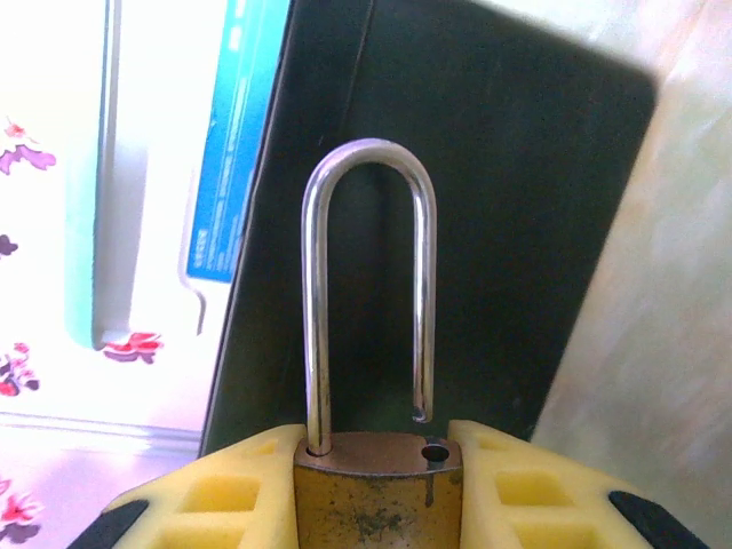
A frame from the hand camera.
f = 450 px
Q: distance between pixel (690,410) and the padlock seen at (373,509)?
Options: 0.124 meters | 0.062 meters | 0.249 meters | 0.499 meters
0.062 meters
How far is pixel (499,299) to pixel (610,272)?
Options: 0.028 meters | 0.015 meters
0.028 meters
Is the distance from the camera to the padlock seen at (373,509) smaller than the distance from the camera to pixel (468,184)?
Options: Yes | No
Yes
